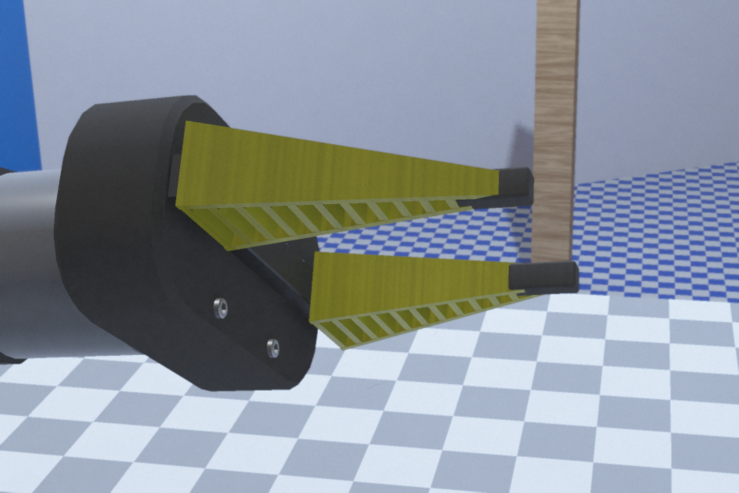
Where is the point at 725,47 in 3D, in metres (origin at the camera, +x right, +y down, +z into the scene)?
(0.966, -0.540, 3.570)

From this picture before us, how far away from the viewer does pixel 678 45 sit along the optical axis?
351.5cm

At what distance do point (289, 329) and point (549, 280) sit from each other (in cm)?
7.3

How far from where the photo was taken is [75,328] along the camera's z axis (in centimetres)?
33.5

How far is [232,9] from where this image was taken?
10.017 ft

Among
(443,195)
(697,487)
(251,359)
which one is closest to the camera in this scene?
(443,195)

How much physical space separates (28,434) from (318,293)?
0.842ft

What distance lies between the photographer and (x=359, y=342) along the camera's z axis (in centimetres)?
37.8

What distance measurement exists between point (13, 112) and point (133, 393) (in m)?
1.49

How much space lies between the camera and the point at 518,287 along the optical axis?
34.3 cm

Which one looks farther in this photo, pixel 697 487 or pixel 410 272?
pixel 697 487

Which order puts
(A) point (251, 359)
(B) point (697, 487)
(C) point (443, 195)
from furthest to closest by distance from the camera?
(B) point (697, 487), (A) point (251, 359), (C) point (443, 195)

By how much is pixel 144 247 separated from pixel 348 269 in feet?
0.27

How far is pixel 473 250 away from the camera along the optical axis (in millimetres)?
3071

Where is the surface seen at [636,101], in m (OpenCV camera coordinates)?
(0.714, -0.389, 3.523)

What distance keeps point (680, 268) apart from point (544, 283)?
2673 mm

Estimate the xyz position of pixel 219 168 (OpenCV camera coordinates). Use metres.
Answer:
(-0.033, -0.017, 0.289)

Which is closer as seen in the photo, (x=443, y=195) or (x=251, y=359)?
(x=443, y=195)

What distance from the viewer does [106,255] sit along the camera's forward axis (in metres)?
0.29

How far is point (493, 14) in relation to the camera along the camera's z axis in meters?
3.29

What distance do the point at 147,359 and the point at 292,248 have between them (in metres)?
0.29

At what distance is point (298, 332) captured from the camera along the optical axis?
1.206ft

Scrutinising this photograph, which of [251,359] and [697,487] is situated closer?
[251,359]
